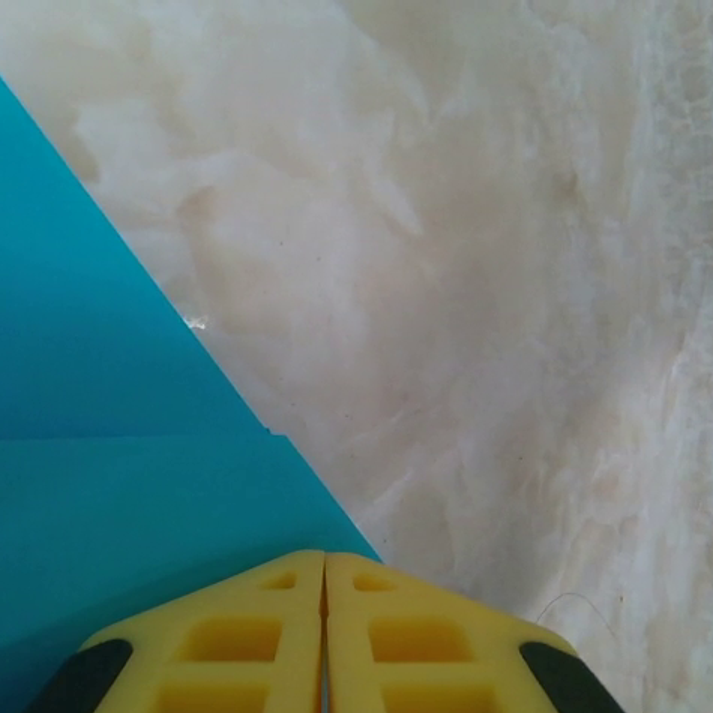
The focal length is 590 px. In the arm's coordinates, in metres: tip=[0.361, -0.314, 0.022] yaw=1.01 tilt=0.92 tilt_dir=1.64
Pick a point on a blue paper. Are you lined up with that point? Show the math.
Blue paper: at (8, 318)
Going straight down, the gripper lands at: (292, 570)
Error right in the picture ≈ -0.045 m
Error up in the picture ≈ 0.038 m
Picture right, in the arm's axes = (cos(yaw), sin(yaw)) = (cos(1.01), sin(1.01)) = (0.532, 0.847)
Picture up, in the arm's axes = (-sin(yaw), cos(yaw)) = (-0.847, 0.532)
Move = error right · picture right + error up · picture up = -0.045 · (0.532, 0.847) + 0.038 · (-0.847, 0.532) = (-0.056, -0.018) m
New position = tip + move = (0.361, -0.314) + (-0.056, -0.018) = (0.305, -0.332) m
Length of the move = √((-0.056)² + (-0.018)²) = 0.059 m
Lined up (within 0.02 m)? 0.059 ≥ 0.02, so no
